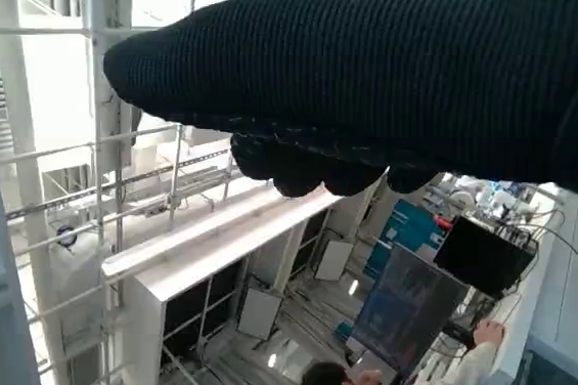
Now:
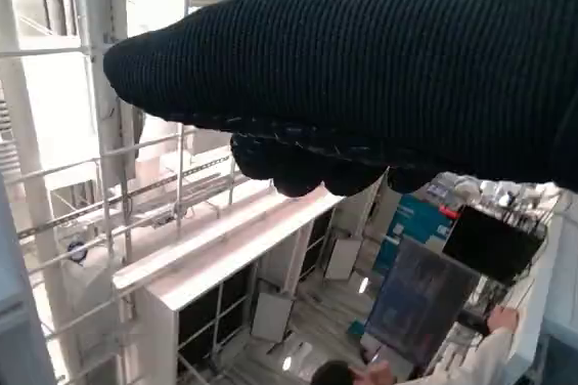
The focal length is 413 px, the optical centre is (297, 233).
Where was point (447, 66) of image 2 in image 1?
on the gripper
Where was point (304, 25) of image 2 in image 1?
moved
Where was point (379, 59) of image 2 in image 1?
on the gripper
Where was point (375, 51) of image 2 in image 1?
on the gripper
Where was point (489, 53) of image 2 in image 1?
on the gripper
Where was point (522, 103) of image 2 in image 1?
on the gripper
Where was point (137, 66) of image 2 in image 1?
on the gripper
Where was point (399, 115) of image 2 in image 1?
on the gripper
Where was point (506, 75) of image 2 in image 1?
on the gripper
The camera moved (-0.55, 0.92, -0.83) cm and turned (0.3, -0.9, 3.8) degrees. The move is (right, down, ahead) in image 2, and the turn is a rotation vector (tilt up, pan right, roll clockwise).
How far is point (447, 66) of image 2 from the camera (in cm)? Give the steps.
Same point in image 1: it moves with the camera, so can't triangulate
Estimated depth: about 5.8 cm
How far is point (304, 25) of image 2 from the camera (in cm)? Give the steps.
Same point in image 1: it moved, so can't triangulate
Estimated depth: about 6.6 cm
